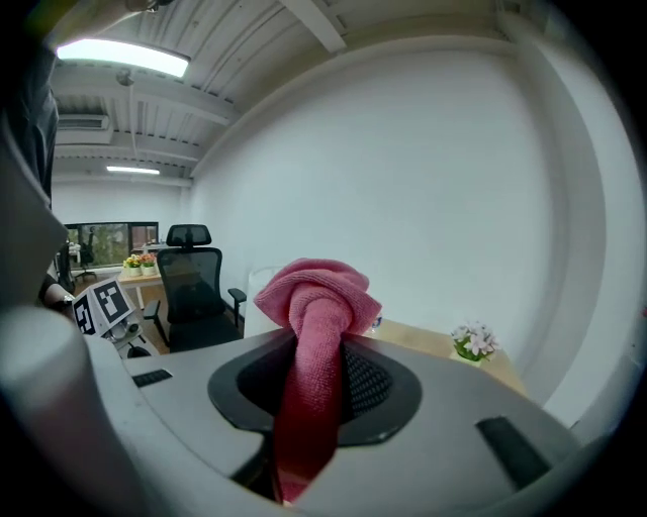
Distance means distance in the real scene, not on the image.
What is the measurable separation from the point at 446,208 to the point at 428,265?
0.30 m

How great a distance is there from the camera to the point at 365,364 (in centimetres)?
6.7

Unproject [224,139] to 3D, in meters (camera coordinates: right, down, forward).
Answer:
(-1.575, -1.955, 1.971)

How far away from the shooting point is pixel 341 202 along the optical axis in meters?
0.93

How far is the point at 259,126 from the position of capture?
1.42 meters

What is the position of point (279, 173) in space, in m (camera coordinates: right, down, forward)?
(-0.341, -0.726, 1.233)

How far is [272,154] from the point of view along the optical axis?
1280 mm

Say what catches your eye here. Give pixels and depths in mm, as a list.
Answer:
- cloth (314, 304): 103 mm

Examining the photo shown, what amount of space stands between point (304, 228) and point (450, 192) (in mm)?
926

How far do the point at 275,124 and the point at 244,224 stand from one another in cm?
112.4

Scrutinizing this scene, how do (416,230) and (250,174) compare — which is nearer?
(416,230)

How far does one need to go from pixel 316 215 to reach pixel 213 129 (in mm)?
3003

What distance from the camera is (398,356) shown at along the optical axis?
0.06m

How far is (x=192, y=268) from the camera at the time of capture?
1.02 metres

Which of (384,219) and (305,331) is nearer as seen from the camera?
(305,331)

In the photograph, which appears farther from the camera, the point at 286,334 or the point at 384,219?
the point at 384,219

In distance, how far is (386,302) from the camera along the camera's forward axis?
80.5cm

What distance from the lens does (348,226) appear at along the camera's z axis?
3.008 ft
